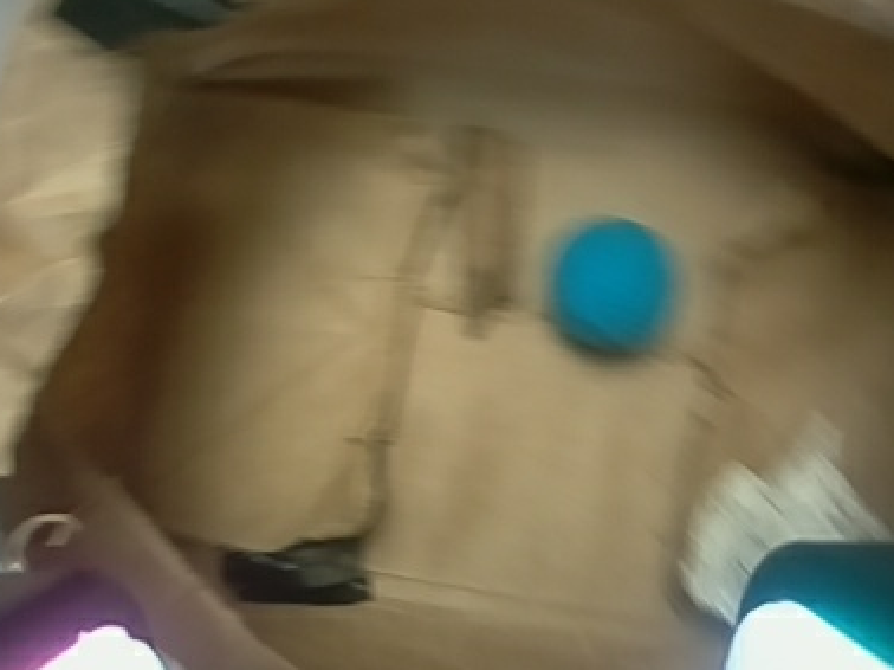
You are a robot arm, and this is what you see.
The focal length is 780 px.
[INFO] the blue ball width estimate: 1.5 in
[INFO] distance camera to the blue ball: 9.1 in
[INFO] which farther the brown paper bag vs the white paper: the white paper
